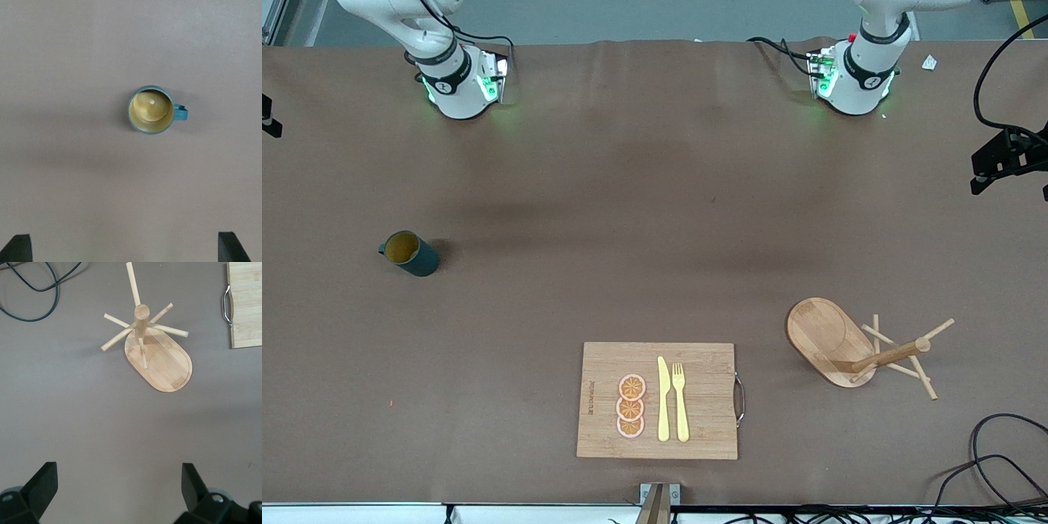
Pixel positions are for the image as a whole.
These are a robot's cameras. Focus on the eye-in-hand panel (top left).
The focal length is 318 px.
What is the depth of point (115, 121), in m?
0.648
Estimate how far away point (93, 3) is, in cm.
60.3
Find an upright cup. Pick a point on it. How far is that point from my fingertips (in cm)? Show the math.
Where the fingertips would meet: at (125, 238), depth ~ 16.4 cm
Upright cup: at (152, 110), depth ~ 63.5 cm
Ahead = object depth - fingertip depth = 63.5 - 16.4 = 47.1 cm
Right of the fingertips ~ 2.4 cm
Down from the fingertips ~ -8.6 cm
Total distance = sqrt(ahead**2 + right**2 + down**2) = sqrt(47.1**2 + 2.4**2 + (-8.6)**2) = 47.9 cm
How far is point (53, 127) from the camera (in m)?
0.656
